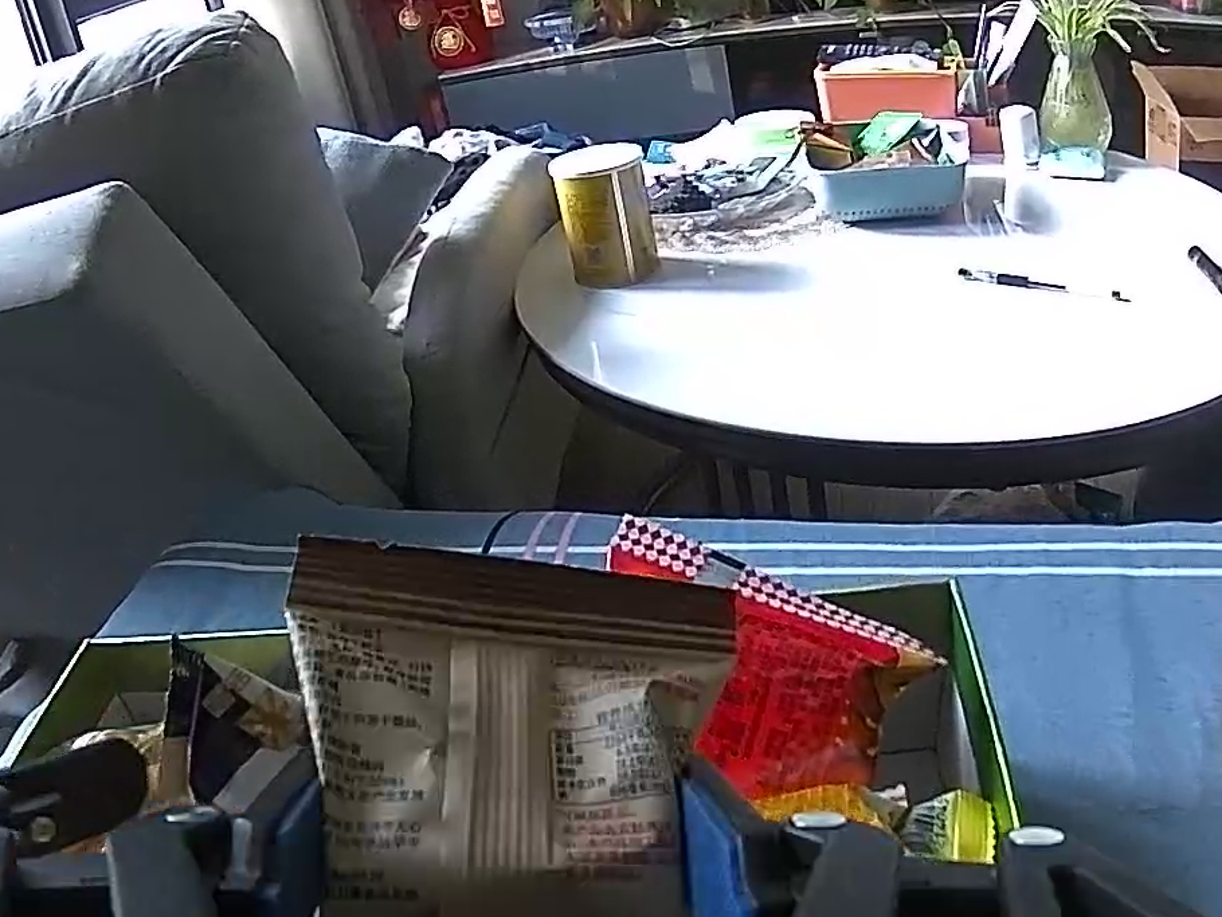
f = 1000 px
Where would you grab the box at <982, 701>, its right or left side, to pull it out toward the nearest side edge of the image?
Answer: right
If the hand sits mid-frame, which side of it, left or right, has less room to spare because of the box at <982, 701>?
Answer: right
